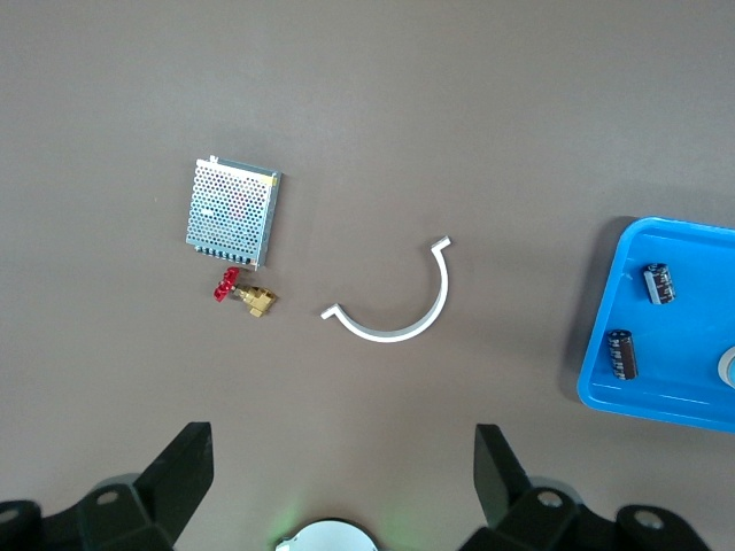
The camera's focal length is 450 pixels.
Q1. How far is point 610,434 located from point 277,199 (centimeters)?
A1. approx. 57.8cm

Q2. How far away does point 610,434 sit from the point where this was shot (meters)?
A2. approx. 0.638m

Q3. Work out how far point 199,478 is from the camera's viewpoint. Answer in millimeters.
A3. approx. 141mm

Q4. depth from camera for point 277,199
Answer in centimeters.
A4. approx. 59.5cm

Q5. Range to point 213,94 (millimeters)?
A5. approx. 570mm

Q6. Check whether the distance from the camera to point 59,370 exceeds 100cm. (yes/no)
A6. no

